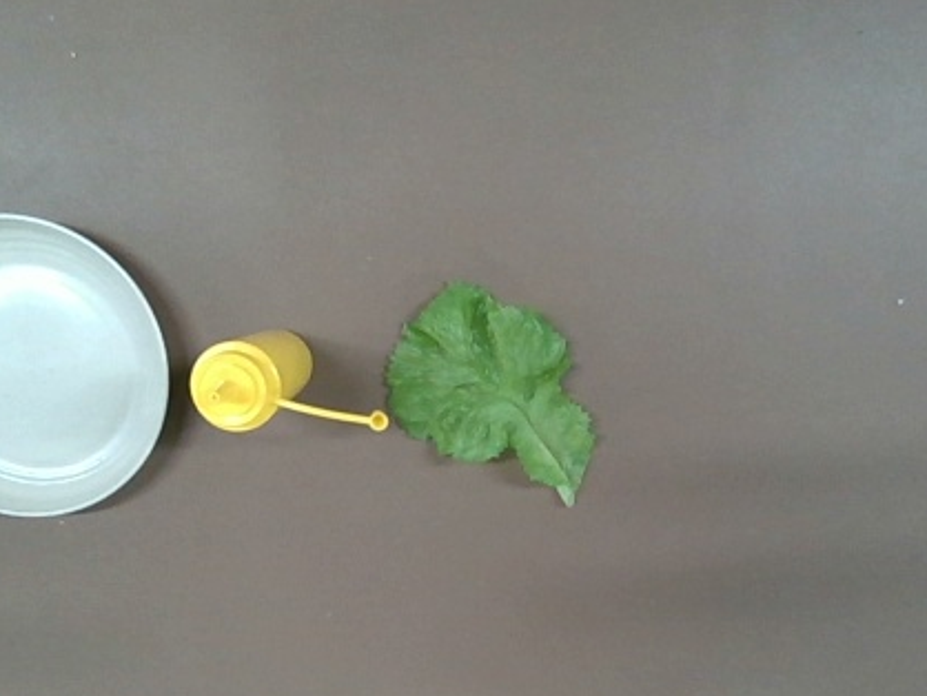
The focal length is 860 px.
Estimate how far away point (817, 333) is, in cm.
59.0
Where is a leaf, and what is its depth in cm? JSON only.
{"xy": [477, 364], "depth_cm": 57.7}
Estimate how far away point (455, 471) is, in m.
0.608
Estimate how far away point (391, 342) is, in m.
0.585
